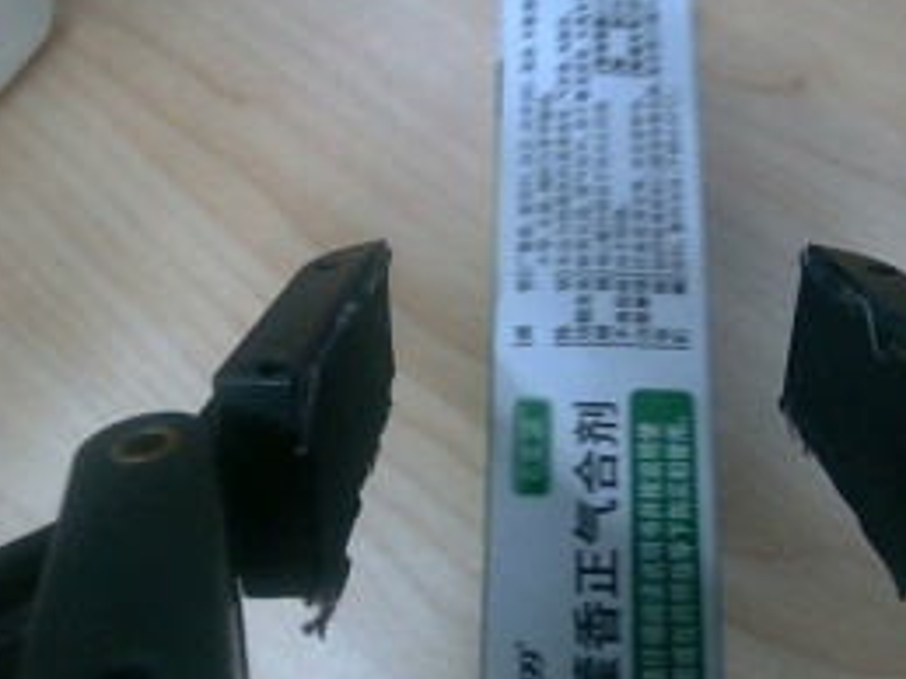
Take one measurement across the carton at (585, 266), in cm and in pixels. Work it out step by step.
Real size: about 2.7 cm
Edges: (498, 266), (704, 266)
Apparent size = 704 - 498 = 206 px
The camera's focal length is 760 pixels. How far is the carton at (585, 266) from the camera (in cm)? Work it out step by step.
Distance = focal length * real size / apparent size = 760 * 2.7 / 206 = 10.0 cm
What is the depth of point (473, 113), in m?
0.21
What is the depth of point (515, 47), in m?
0.11
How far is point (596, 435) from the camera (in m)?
0.09
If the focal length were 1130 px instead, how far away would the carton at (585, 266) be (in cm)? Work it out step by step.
Distance = focal length * real size / apparent size = 1130 * 2.7 / 206 = 14.8 cm
